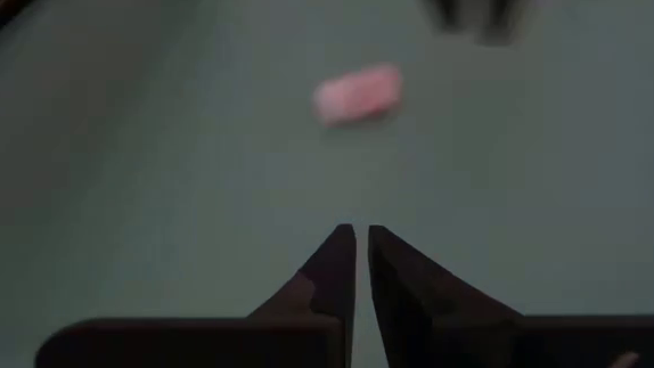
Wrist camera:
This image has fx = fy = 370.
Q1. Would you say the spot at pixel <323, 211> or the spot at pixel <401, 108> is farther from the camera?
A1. spot at pixel <401, 108>

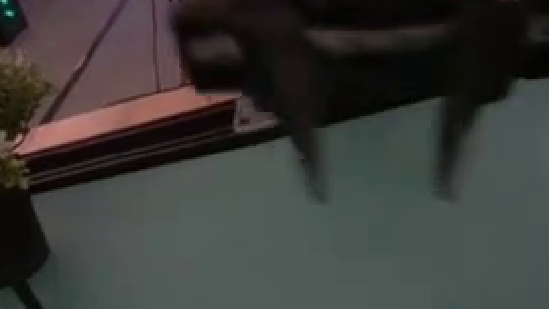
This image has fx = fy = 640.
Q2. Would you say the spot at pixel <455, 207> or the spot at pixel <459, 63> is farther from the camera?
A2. spot at pixel <455, 207>

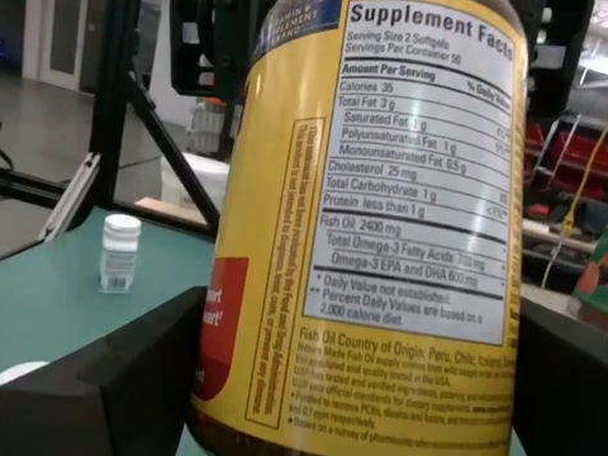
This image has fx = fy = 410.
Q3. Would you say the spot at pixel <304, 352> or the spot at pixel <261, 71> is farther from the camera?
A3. spot at pixel <261, 71>

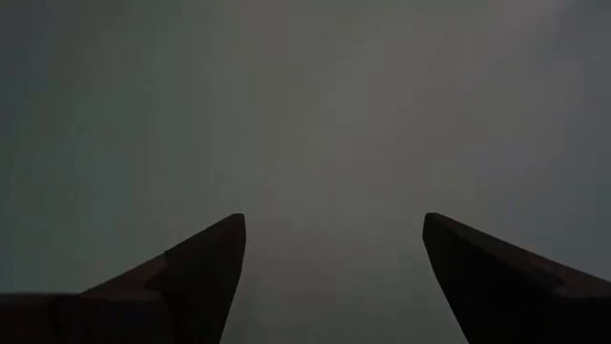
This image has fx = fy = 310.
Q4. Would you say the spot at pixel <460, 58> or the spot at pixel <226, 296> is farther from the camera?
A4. spot at pixel <460, 58>

